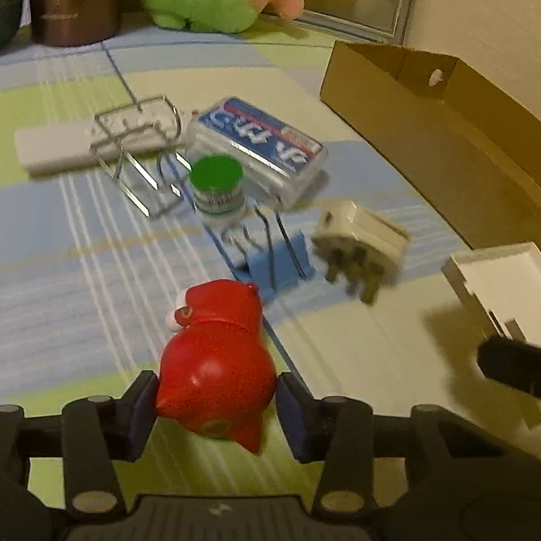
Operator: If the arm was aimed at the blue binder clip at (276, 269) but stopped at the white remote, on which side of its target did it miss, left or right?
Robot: left
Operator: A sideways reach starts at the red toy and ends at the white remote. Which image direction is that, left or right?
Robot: left
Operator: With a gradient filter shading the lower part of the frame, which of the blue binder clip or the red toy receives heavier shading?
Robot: the red toy
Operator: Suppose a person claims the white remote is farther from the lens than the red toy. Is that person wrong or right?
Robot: right
